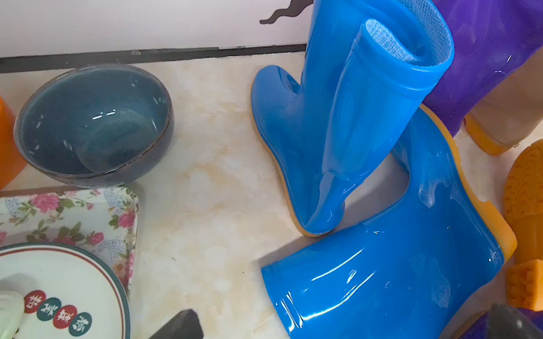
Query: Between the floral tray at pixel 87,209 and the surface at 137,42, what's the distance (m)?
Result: 0.255m
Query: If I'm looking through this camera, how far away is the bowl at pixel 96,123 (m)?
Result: 0.420m
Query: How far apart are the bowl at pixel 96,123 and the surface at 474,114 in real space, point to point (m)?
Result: 0.518m
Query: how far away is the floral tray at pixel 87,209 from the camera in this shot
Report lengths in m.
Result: 0.393m
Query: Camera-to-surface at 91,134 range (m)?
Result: 0.418m
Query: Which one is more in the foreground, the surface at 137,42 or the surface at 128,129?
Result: The surface at 128,129
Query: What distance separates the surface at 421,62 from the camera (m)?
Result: 0.155m
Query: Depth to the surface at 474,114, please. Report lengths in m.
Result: 0.426m
